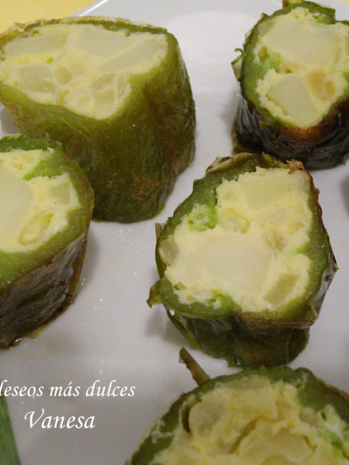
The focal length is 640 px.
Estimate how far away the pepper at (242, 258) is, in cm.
21.5
